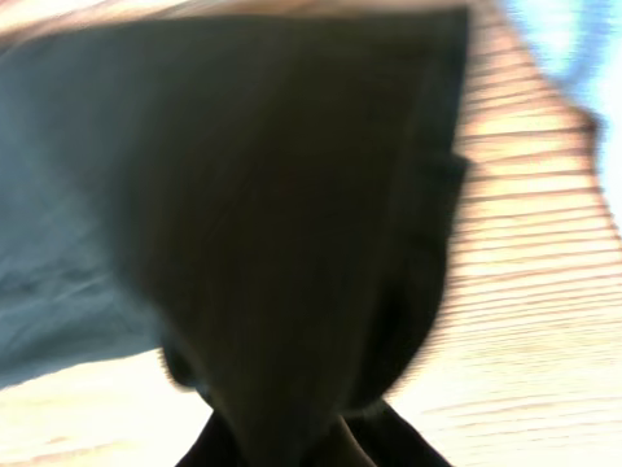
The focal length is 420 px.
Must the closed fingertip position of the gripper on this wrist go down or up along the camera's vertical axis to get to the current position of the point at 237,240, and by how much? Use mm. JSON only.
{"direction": "up", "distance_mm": 31}

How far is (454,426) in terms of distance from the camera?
25.6 centimetres

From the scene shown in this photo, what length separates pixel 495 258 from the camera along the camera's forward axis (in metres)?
0.19

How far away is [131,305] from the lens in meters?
0.20

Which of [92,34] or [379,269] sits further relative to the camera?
[379,269]

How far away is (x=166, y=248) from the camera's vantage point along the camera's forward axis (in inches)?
7.20

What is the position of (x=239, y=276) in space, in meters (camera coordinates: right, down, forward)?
(-0.033, 0.020, 0.188)

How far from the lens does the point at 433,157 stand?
0.16 meters

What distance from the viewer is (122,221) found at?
0.575 ft

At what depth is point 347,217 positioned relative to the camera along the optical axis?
0.18m

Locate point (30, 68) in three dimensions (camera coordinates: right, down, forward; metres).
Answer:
(-0.099, -0.058, 0.139)

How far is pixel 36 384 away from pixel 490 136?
0.27 meters

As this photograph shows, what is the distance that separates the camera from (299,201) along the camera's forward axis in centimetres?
17.3

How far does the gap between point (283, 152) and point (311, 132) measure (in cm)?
1.3

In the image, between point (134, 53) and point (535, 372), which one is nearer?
point (134, 53)

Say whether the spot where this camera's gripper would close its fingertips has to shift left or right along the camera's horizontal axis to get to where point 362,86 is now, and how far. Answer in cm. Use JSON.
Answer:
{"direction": "right", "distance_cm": 2.6}

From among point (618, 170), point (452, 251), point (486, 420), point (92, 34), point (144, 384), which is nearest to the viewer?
point (92, 34)

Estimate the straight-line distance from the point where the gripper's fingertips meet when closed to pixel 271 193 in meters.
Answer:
0.09

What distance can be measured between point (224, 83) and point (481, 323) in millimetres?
163

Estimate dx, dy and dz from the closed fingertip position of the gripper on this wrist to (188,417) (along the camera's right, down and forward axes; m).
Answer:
(-0.065, 0.076, 0.153)

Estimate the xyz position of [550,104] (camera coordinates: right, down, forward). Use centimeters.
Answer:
(8.5, -4.6, 15.6)

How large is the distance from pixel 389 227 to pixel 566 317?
0.341 feet

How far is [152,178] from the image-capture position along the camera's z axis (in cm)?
16.5

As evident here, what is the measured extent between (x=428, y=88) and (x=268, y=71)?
0.184 ft

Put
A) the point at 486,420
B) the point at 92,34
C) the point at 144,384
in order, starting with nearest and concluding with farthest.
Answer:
the point at 92,34 < the point at 144,384 < the point at 486,420

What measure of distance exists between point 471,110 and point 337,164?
0.05 m

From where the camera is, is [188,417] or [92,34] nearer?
[92,34]
